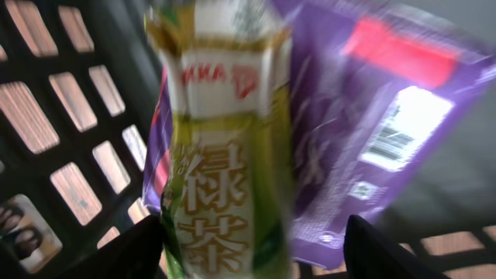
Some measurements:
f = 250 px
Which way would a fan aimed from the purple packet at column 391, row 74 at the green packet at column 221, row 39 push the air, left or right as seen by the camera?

left

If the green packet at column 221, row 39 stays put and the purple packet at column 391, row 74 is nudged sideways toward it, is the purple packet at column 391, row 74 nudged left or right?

left

